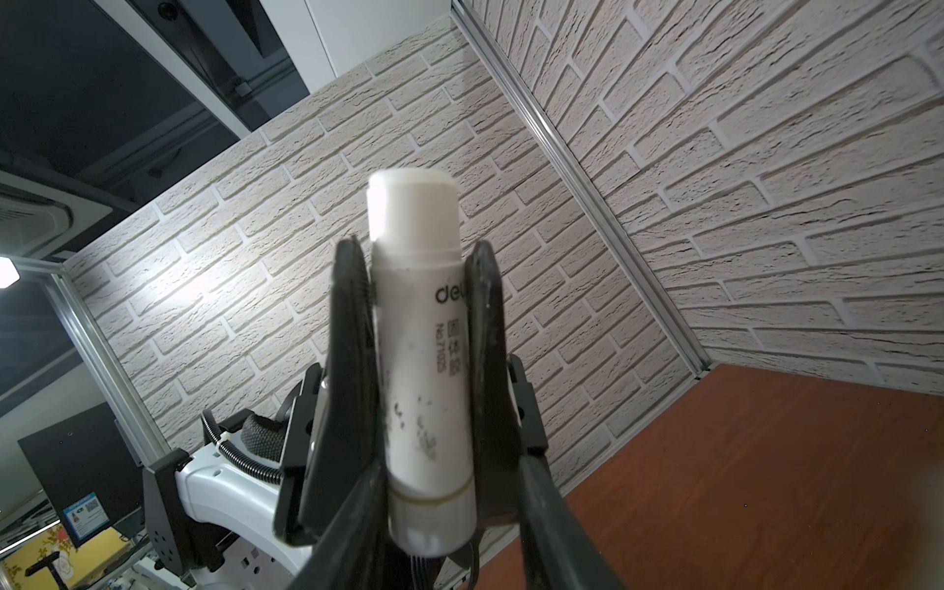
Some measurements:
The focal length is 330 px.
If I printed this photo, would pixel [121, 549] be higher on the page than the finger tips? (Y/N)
N

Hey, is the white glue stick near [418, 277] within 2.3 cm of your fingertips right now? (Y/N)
N

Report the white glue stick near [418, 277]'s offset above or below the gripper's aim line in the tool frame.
up: 5.5 cm

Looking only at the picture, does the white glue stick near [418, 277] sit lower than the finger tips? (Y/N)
N

